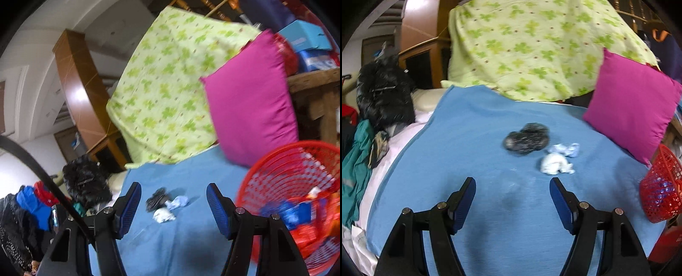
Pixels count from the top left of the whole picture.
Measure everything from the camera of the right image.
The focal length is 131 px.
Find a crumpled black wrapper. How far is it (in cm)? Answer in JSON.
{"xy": [527, 139], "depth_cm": 32.0}
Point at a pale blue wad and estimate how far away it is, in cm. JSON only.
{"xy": [565, 149], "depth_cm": 31.0}
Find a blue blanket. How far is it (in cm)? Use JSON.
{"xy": [469, 148], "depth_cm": 35.7}
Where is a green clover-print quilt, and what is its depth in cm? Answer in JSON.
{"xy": [533, 49], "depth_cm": 73.9}
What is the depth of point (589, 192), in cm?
24.5
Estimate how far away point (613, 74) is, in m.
0.328
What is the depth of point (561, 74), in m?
0.780
